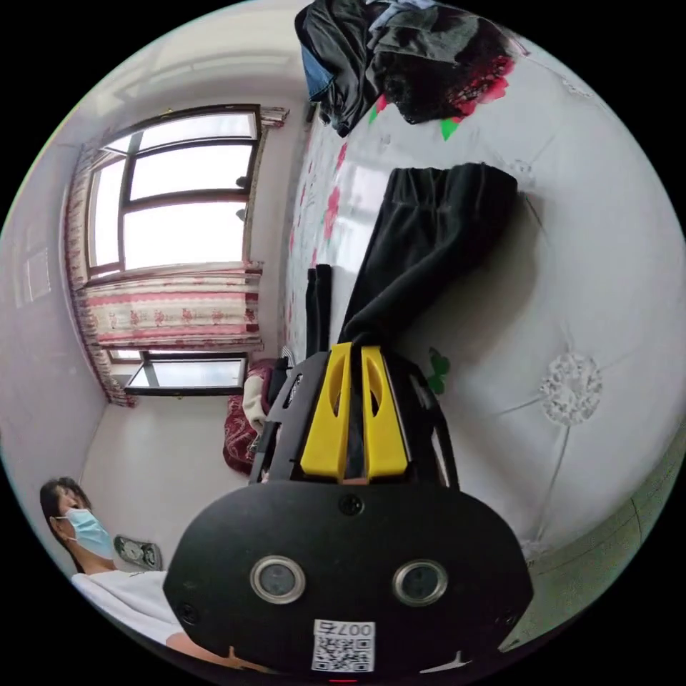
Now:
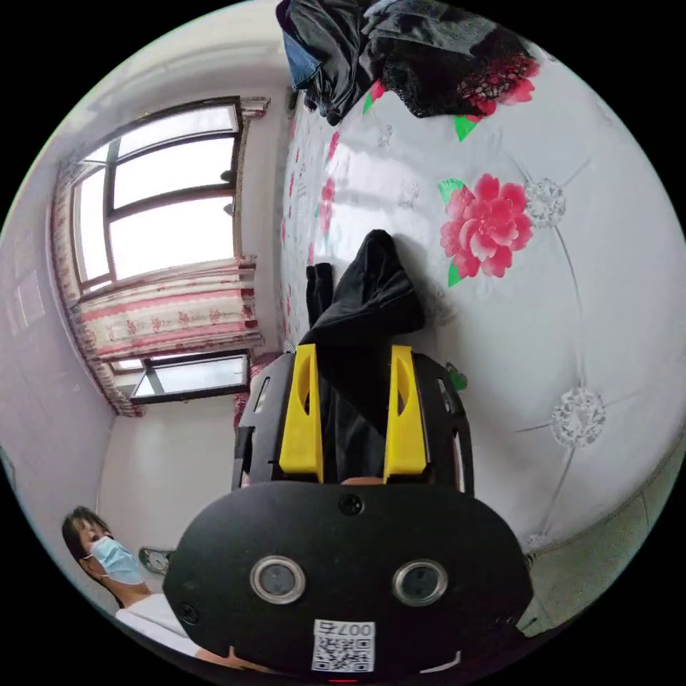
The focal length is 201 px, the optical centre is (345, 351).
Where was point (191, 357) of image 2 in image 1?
[189, 355]
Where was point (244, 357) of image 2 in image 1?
[242, 361]
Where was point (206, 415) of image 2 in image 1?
[198, 414]
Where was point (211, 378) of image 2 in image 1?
[208, 378]
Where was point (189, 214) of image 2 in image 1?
[202, 214]
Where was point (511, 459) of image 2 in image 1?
[496, 448]
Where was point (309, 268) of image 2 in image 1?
[310, 269]
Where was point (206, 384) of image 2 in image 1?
[201, 383]
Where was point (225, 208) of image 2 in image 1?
[238, 212]
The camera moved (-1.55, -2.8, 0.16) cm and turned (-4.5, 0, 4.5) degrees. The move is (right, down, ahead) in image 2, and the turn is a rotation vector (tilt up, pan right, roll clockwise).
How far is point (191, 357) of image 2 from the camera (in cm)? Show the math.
Match in image 1: (189, 355)
Lens distortion: too large to triangulate
Depth ≈ 187.5 cm
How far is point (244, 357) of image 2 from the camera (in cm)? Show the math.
Match in image 1: (242, 361)
Lens distortion: too large to triangulate
Depth ≈ 207.1 cm
